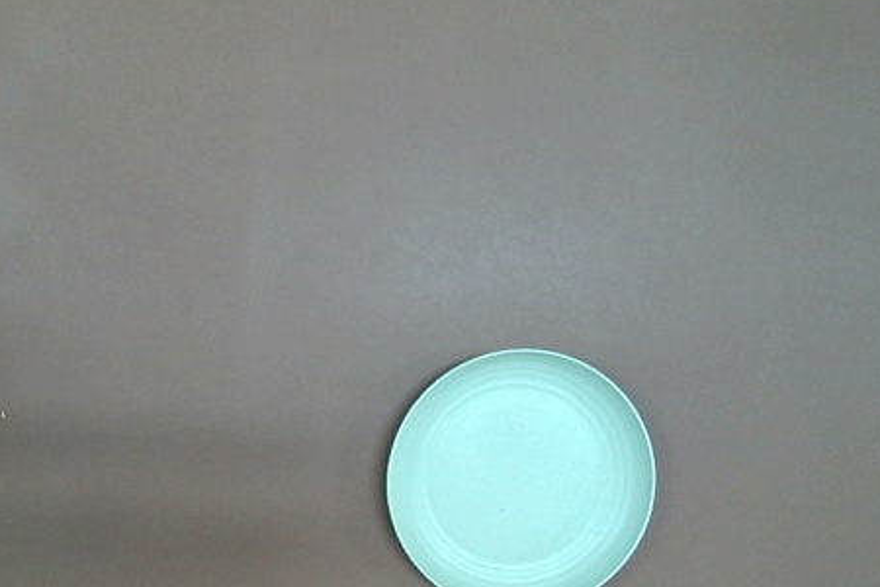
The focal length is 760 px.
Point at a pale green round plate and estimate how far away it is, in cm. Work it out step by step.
Location: (521, 462)
Edges: (388, 480), (654, 480)
Size in the image = 654 - 388 = 266 px
Physical size ≈ 22.3 cm
Distance = focal length · physical size / size in the image = 760 · 22.3 / 266 = 63.7 cm
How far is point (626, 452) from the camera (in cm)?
63.7
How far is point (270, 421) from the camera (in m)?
0.65
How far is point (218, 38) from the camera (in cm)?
62.5
